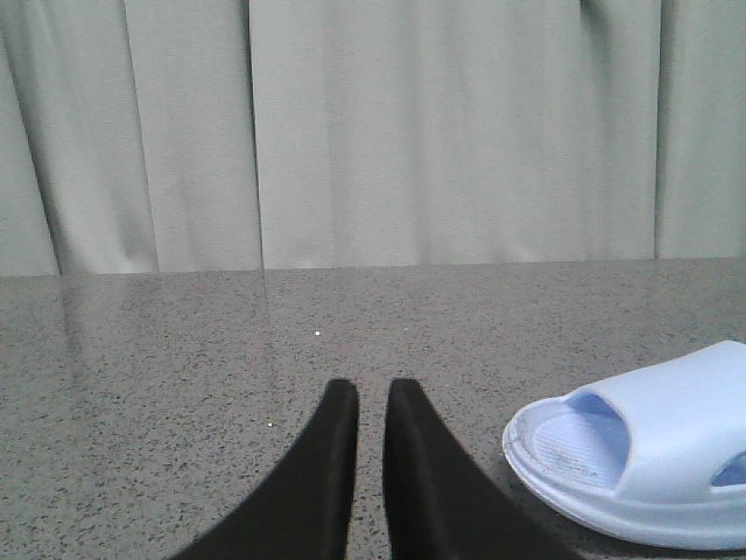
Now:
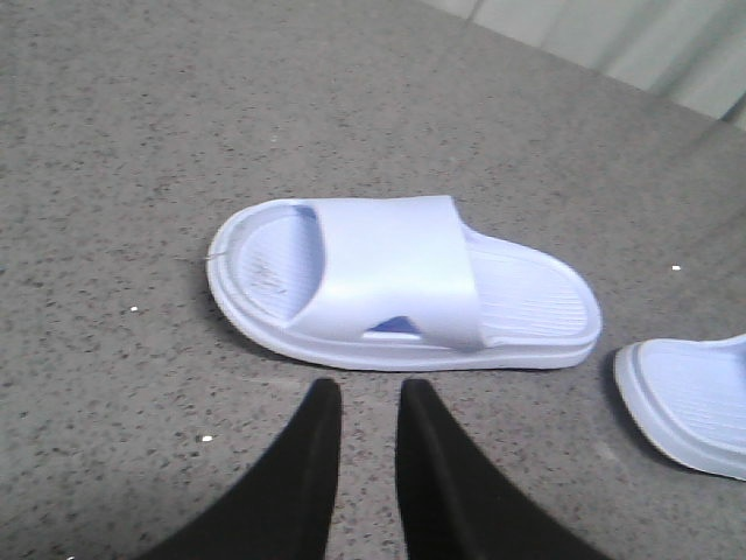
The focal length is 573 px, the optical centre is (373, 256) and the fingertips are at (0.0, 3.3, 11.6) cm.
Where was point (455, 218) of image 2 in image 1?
out of view
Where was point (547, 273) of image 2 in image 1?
out of view
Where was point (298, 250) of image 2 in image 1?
[588, 441]
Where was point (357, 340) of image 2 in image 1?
[707, 497]
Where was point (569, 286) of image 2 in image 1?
out of view
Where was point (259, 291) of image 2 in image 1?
[567, 473]
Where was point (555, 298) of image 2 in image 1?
out of view
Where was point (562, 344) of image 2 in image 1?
out of view
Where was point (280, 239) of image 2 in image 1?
[565, 433]
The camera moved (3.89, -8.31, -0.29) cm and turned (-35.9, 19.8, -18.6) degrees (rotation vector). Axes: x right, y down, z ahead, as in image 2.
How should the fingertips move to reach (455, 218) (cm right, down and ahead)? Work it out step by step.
Match in image 1: out of view, so can't triangulate
Estimated depth: about 30.6 cm
Right of the camera = (x - centre x) * depth / focal length = (455 - 373) * 30.6 / 573 = 4.4 cm
Down from the camera = (y - centre y) * depth / focal length = (218 - 256) * 30.6 / 573 = -2.0 cm
From the fingertips = (right, down, depth) - fingertips = (4.4, -2.0, 30.6) - (0.0, 3.3, 11.6) = (4.4, -5.3, 19.0) cm
Between the fingers? no
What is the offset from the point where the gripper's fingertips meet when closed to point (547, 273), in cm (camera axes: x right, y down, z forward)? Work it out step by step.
Match in image 1: out of view, so can't triangulate
Estimated depth: about 34.2 cm
Right of the camera = (x - centre x) * depth / focal length = (547 - 373) * 34.2 / 573 = 10.4 cm
Down from the camera = (y - centre y) * depth / focal length = (273 - 256) * 34.2 / 573 = 1.0 cm
From the fingertips = (right, down, depth) - fingertips = (10.4, 1.0, 34.2) - (0.0, 3.3, 11.6) = (10.4, -2.3, 22.6) cm
Between the fingers? no
